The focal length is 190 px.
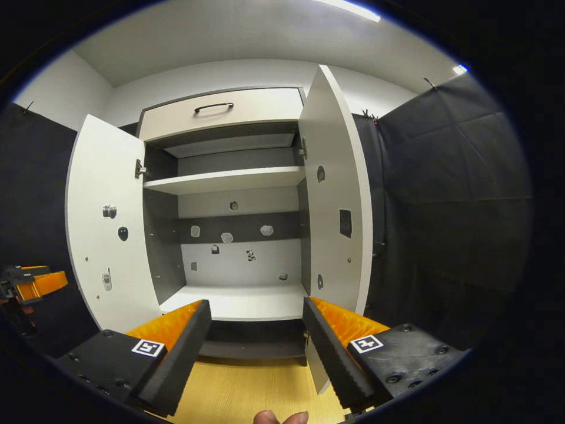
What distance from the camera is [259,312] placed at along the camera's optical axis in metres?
0.483

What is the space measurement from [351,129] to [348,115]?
0.026m

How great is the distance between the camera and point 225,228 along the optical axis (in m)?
0.719

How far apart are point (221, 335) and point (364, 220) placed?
69.5 centimetres

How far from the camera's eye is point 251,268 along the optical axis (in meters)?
0.730

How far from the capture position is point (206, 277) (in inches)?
27.71

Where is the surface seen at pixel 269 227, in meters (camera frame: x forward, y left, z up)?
(0.740, 0.052, -0.070)

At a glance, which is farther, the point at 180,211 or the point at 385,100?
the point at 385,100

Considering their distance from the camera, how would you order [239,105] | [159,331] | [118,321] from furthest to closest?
1. [239,105]
2. [118,321]
3. [159,331]

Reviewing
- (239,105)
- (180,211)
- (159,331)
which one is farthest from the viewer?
(180,211)

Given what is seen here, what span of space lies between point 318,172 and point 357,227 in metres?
0.180

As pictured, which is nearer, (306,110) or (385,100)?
(306,110)

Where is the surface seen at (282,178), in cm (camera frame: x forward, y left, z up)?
(56.0, -0.3, 11.3)

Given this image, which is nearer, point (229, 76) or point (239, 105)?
point (239, 105)

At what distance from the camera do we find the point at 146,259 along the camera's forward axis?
0.412 metres

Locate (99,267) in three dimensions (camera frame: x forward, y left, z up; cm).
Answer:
(22.5, 35.9, -12.7)

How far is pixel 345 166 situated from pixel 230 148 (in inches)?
21.37

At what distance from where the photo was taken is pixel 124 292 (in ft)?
0.926

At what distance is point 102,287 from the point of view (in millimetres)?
215

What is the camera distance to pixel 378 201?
998mm

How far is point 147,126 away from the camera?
38.9cm

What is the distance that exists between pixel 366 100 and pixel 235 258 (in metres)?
1.447

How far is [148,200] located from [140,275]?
256mm
